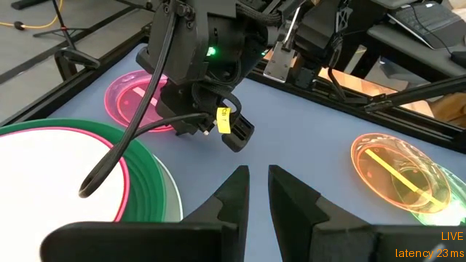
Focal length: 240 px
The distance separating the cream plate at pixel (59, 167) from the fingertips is 27.4cm.
